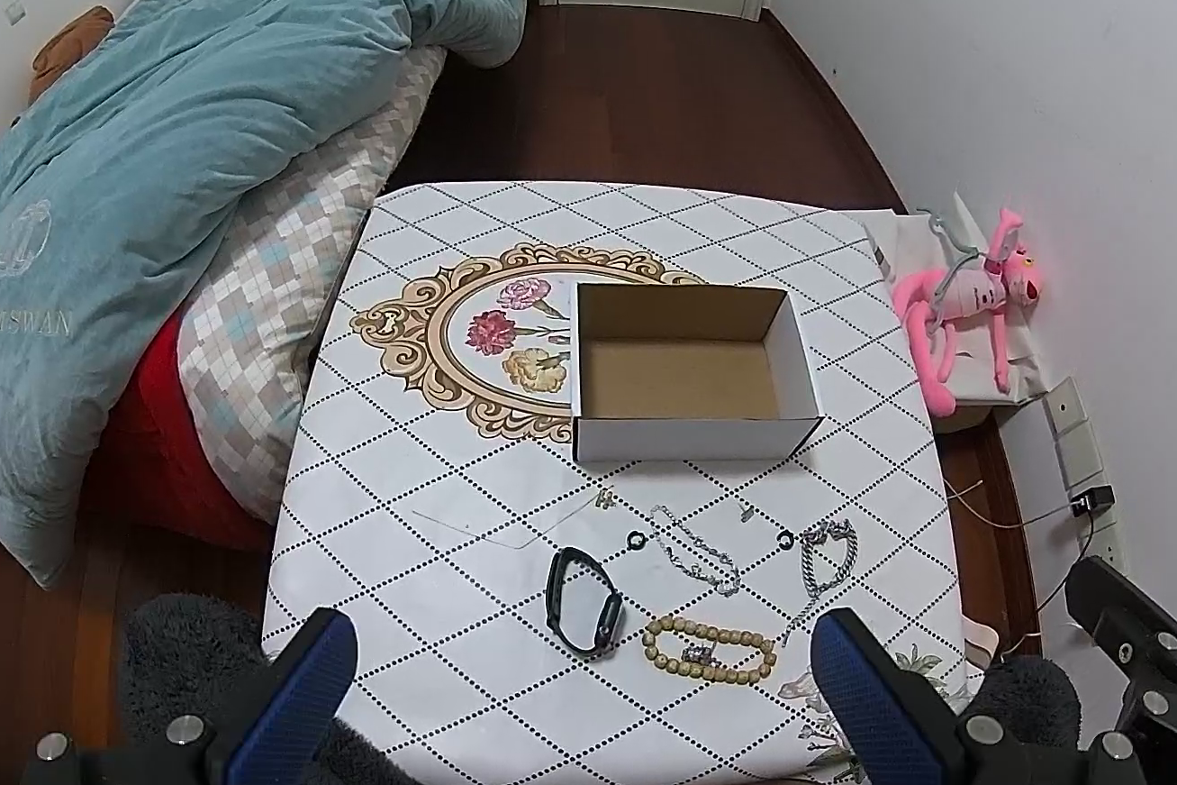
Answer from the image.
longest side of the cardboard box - 19.4 cm
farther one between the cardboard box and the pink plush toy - the pink plush toy
